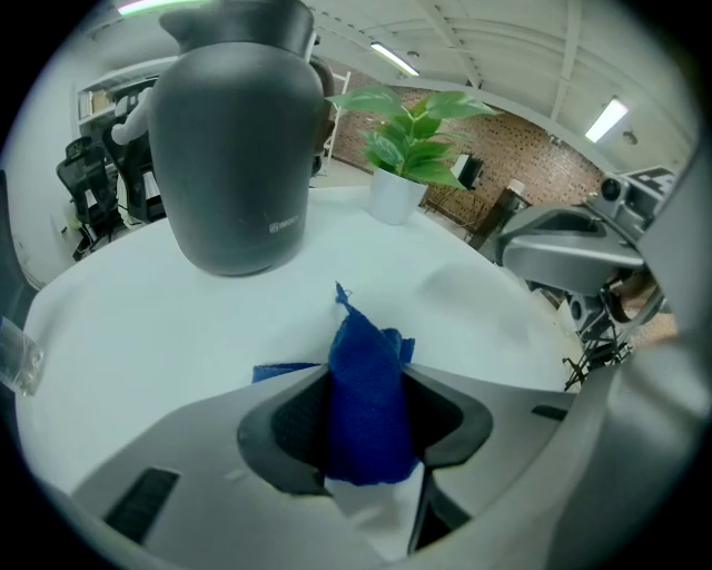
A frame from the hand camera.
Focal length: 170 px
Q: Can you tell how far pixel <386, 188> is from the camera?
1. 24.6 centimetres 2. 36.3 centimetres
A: 1
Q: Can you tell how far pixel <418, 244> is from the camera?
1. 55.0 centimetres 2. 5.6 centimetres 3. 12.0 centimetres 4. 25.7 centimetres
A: 4
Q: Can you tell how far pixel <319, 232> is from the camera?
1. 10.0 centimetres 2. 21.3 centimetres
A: 2
